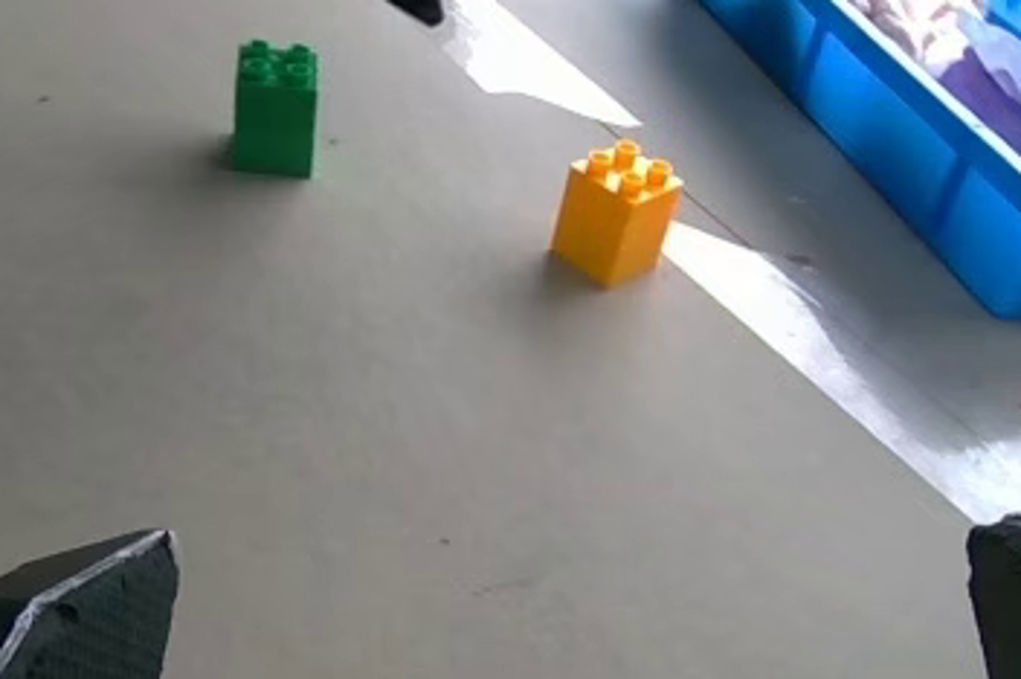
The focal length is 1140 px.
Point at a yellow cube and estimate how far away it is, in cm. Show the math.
Pixel: (622, 195)
Opposite edges: (590, 277), (638, 152)
Size in pixels = √((638 − 590)² + (277 − 152)²) = 134 px
True size ≈ 4.7 cm
Distance from the camera = focal length × true size / size in pixels = 1140 × 4.7 / 134 = 40.0 cm
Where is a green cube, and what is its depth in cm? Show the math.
Pixel: (279, 79)
Opposite edges: (273, 172), (278, 50)
Size in pixels = √((278 − 273)² + (172 − 50)²) = 122 px
True size ≈ 4.5 cm
Distance from the camera = focal length × true size / size in pixels = 1140 × 4.5 / 122 = 42.0 cm
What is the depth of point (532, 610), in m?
0.30
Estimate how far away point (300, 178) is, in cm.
42.5
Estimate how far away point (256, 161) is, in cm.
42.0
